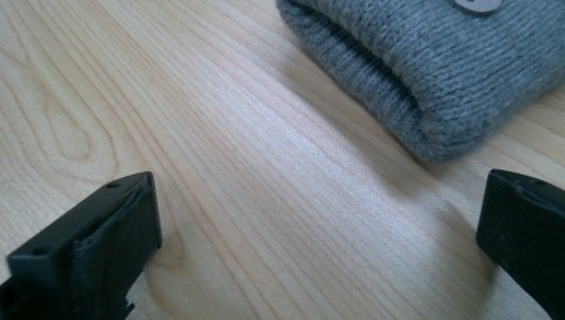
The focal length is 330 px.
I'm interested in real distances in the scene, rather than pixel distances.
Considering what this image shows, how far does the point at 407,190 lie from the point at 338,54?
51 mm

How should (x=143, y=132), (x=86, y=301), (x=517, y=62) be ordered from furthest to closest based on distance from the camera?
(x=143, y=132) → (x=517, y=62) → (x=86, y=301)

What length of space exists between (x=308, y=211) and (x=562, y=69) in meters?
0.089

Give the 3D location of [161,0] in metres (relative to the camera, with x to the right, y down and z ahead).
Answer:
(-0.053, -0.070, 0.144)

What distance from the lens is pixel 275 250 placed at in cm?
9.5

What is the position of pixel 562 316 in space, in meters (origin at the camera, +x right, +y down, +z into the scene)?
(0.053, 0.030, 0.061)

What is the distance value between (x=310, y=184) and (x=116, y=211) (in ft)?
0.187

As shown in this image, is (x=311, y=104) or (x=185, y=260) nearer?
(x=185, y=260)

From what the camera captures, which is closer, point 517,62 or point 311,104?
point 517,62

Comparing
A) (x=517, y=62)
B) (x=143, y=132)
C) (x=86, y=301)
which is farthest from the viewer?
(x=143, y=132)

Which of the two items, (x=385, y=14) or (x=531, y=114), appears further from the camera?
(x=531, y=114)

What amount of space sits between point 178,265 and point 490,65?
102 mm

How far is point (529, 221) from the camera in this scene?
0.218 feet

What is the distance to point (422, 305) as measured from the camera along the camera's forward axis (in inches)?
3.47

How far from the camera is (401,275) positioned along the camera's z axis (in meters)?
0.092

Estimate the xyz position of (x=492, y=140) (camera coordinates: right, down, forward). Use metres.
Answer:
(0.072, -0.007, 0.110)

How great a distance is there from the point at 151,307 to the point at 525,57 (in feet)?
0.404

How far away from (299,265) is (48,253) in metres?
0.061

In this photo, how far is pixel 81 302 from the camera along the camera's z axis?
0.056m

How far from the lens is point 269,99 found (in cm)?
11.9

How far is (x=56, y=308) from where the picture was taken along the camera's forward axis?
5.2cm

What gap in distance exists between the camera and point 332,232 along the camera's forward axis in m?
0.097

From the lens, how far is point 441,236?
0.096 meters
